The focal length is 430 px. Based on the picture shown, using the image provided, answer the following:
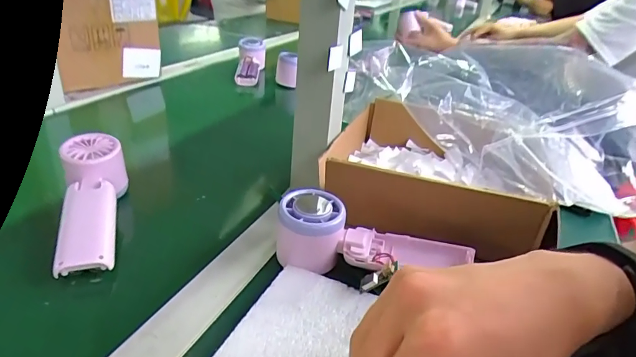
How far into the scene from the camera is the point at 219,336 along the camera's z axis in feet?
0.98

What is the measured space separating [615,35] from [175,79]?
3.260ft

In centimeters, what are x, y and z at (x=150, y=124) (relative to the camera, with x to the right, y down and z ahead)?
(-31.7, -10.3, 81.3)

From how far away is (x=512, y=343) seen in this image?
18.3 centimetres

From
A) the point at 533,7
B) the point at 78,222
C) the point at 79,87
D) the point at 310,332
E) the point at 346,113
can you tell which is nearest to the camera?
the point at 310,332

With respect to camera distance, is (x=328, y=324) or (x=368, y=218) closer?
(x=328, y=324)

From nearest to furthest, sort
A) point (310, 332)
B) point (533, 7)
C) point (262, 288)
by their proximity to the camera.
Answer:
point (310, 332)
point (262, 288)
point (533, 7)

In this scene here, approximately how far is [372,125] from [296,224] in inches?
10.93

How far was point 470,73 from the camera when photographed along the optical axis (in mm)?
487

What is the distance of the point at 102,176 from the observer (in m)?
0.42

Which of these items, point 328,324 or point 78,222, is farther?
point 78,222

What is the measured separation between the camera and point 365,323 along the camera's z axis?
0.22m

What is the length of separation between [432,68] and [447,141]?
9.3 centimetres

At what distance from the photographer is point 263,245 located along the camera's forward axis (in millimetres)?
389

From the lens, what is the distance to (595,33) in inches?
41.06

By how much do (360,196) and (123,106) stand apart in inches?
21.30

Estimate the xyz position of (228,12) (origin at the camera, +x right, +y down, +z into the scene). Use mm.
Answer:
(-422, -786, 2034)

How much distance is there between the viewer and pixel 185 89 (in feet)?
2.79

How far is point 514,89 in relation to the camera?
47.2 cm

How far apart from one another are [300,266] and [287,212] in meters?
0.05

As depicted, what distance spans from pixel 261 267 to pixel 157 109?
1.824 ft

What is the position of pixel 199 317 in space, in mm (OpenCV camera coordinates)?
(-86, 101, 312)

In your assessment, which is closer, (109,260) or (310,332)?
(310,332)
